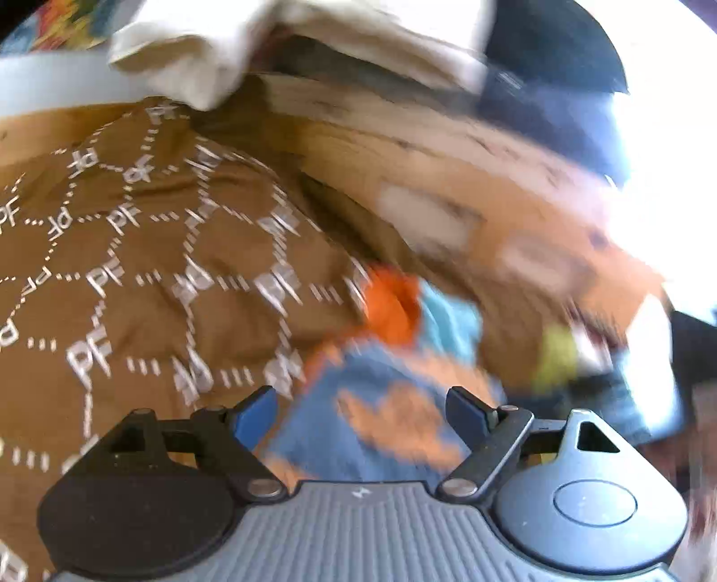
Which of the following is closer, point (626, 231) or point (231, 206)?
point (231, 206)

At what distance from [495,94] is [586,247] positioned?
258 mm

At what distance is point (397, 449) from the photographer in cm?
20.2

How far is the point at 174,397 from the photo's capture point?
0.19 metres

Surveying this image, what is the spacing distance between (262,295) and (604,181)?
1.626 feet

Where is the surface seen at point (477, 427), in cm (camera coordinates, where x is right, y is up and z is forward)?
(4.0, -4.0, 10.5)

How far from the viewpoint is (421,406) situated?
0.729 feet

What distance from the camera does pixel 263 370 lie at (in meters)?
0.24

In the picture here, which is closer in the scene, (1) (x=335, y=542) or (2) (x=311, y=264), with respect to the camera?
(1) (x=335, y=542)

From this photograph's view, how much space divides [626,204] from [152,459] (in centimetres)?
59.1

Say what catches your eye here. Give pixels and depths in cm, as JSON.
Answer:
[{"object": "pants", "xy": [390, 421], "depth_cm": 21.3}]

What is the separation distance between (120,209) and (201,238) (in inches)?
4.00

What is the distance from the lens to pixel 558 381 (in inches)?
11.22

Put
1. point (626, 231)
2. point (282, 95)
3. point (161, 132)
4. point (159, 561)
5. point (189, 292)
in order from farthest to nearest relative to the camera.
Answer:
point (282, 95) → point (626, 231) → point (161, 132) → point (189, 292) → point (159, 561)

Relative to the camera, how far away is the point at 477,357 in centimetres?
29.0

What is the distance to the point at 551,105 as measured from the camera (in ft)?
1.11

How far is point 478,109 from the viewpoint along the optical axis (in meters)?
0.39

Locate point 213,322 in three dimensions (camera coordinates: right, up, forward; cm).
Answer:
(-10.8, -0.8, 22.5)
